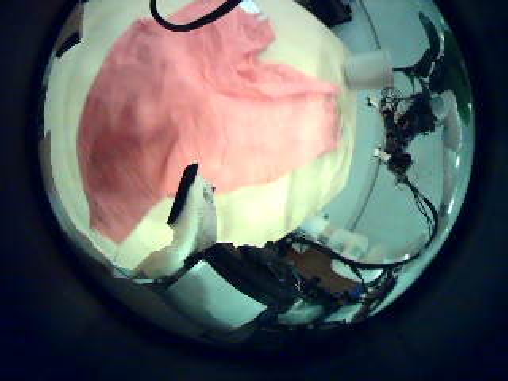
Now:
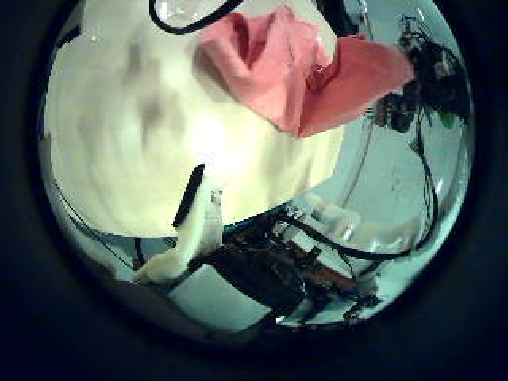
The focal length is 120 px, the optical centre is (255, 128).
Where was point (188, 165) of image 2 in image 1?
[168, 236]
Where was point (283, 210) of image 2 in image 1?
[290, 233]
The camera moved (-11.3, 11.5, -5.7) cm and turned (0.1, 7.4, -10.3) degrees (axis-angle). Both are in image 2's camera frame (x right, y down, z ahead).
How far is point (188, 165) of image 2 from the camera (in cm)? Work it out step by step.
In image 1: (168, 236)
Lens distortion: too large to triangulate
Depth by eye ≈ 17.5 cm
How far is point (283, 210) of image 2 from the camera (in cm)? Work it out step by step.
In image 1: (290, 233)
Lens distortion: too large to triangulate
Depth by eye ≈ 49.1 cm
